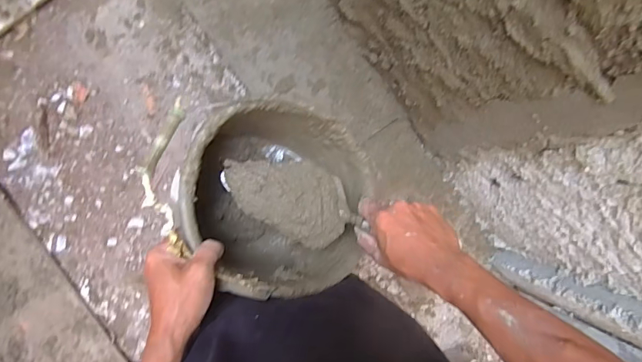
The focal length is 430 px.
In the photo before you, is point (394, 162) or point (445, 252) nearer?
point (445, 252)

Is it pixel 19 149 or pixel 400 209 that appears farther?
pixel 19 149

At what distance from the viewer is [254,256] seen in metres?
0.66

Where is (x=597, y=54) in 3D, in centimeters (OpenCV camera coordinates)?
(35.8, -16.4, 55.7)

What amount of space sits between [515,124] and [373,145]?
543 mm

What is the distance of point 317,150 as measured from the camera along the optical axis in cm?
66.8

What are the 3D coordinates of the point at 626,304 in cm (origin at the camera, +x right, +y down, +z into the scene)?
(60.5, 24.4, 85.2)

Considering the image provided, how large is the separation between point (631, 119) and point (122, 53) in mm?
1274

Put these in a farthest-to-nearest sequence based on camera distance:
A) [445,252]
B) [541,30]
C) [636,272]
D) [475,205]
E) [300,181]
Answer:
[475,205], [636,272], [541,30], [300,181], [445,252]

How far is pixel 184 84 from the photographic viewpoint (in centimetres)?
130.5

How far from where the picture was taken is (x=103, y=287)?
1296 mm

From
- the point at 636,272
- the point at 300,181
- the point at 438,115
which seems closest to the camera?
the point at 300,181

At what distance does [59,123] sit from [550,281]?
1.43 m

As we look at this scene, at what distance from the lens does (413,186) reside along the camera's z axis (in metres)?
1.34

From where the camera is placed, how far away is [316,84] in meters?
1.27

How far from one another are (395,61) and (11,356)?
4.355 feet

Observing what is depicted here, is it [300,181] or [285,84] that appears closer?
[300,181]

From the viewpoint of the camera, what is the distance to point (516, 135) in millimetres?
853

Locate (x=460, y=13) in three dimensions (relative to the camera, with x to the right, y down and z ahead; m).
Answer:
(0.240, -0.287, 0.738)

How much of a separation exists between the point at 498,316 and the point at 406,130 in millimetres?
941

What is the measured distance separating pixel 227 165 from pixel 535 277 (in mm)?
959

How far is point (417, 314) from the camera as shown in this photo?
54.38 inches

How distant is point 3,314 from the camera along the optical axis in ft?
3.97
